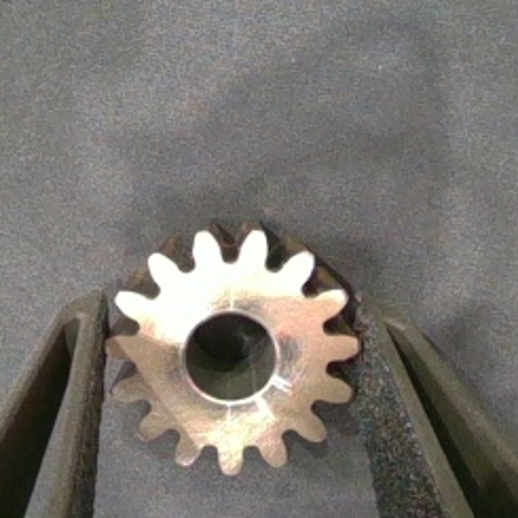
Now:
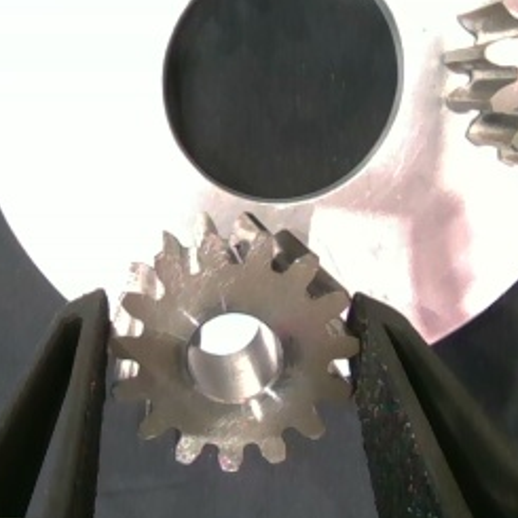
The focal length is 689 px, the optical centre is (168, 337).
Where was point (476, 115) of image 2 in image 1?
out of view
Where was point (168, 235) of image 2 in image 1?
moved
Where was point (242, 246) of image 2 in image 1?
moved
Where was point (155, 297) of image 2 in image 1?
moved
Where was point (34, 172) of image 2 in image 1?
out of view
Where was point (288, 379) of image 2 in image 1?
moved
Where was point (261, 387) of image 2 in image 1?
moved
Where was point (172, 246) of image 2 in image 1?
moved
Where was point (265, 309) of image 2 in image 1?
moved
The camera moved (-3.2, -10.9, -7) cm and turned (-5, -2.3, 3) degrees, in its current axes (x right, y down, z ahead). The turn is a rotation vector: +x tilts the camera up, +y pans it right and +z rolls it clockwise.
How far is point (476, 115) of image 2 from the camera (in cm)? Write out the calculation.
In image 1: out of view, so can't triangulate
Depth by eye: about 14.5 cm
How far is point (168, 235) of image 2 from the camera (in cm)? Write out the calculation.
In image 1: it moved, so can't triangulate
Depth by eye: about 11.5 cm
